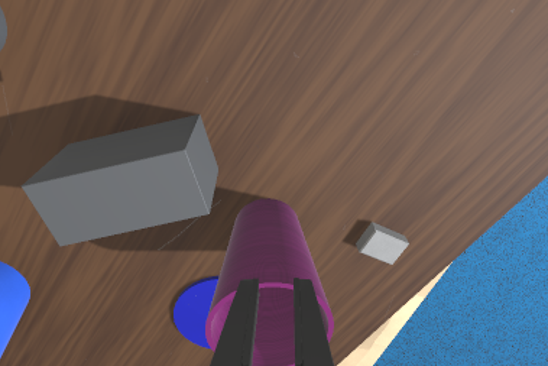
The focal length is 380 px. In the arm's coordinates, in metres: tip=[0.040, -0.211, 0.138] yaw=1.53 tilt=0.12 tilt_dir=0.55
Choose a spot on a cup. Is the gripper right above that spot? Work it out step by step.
Cup: at (275, 262)
Where the gripper would land: (267, 128)
Error right in the image ~ 0.001 m
Error up in the image ~ -0.047 m
Image right, in the arm's axes = (cos(yaw), sin(yaw)) = (cos(1.53), sin(1.53)) = (0.041, 0.999)
Image up, in the arm's axes = (-sin(yaw), cos(yaw)) = (-0.999, 0.041)
Move = error right * image right + error up * image up = 0.001 * (0.041, 0.999) + (-0.047) * (-0.999, 0.041) = (0.047, -0.001) m
Goal = tip + move = (0.040, -0.211) + (0.047, -0.001) = (0.087, -0.212) m
Length of the move = sqrt(0.047**2 + (-0.001)**2) = 0.047 m
Lined up (within 0.02 m)? 0.047 >= 0.02, so no
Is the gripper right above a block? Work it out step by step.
Block: at (126, 181)
Where the gripper would land: (267, 128)
Error right in the image ~ -0.078 m
Error up in the image ~ -0.007 m
Image right, in the arm's axes = (cos(yaw), sin(yaw)) = (cos(1.53), sin(1.53)) = (0.041, 0.999)
Image up, in the arm's axes = (-sin(yaw), cos(yaw)) = (-0.999, 0.041)
Move = error right * image right + error up * image up = -0.078 * (0.041, 0.999) + (-0.007) * (-0.999, 0.041) = (0.004, -0.078) m
Goal = tip + move = (0.040, -0.211) + (0.004, -0.078) = (0.044, -0.289) m
Length of the move = sqrt(0.004**2 + (-0.078)**2) = 0.078 m
Lined up (within 0.02 m)? 0.078 >= 0.02, so no
